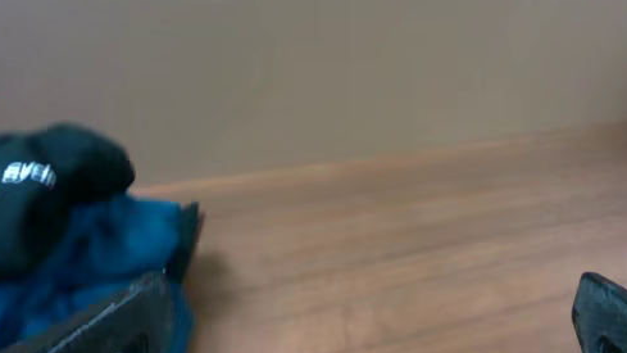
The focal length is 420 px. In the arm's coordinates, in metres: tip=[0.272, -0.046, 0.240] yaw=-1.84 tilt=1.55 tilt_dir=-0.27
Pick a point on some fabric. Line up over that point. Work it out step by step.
Fabric: at (55, 168)
Where the gripper would land: below the picture
Error right in the picture: about -0.219 m
Error up in the picture: about 0.173 m
Picture right, in the arm's axes = (cos(yaw), sin(yaw)) = (cos(-1.84), sin(-1.84)) = (-0.266, -0.964)
Picture up, in the arm's axes = (-sin(yaw), cos(yaw)) = (0.964, -0.266)
Move = error right * picture right + error up * picture up = -0.219 * (-0.266, -0.964) + 0.173 * (0.964, -0.266) = (0.225, 0.165) m
Goal = tip + move = (0.272, -0.046) + (0.225, 0.165) = (0.497, 0.119) m
Length of the move = sqrt(0.225^2 + 0.165^2) = 0.279 m
Lined up before moving (within 0.02 m)? 0.279 >= 0.02, so no
